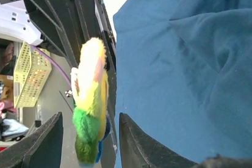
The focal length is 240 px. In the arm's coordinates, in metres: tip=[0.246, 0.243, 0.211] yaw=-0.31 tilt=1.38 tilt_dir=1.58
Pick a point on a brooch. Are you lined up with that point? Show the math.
Brooch: pixel (89, 97)
Going straight down, the gripper lands at: (237, 133)
Error right in the picture ≈ 0.042 m (measured in the arm's xy plane; from this camera angle, the point appears left of the landing spot)
Error up in the picture ≈ -0.001 m
Picture right, in the arm's axes = (cos(yaw), sin(yaw)) = (cos(-0.31), sin(-0.31)) = (0.952, -0.305)
Picture up, in the arm's axes = (-sin(yaw), cos(yaw)) = (0.305, 0.952)
Move = error right × picture right + error up × picture up = 0.042 × (0.952, -0.305) + (-0.001) × (0.305, 0.952) = (0.040, -0.014) m
New position = tip + move = (0.246, 0.243) + (0.040, -0.014) = (0.286, 0.229) m
Length of the move = √(0.040² + (-0.014)²) = 0.042 m
Lined up (within 0.02 m)? 0.042 ≥ 0.02, so no
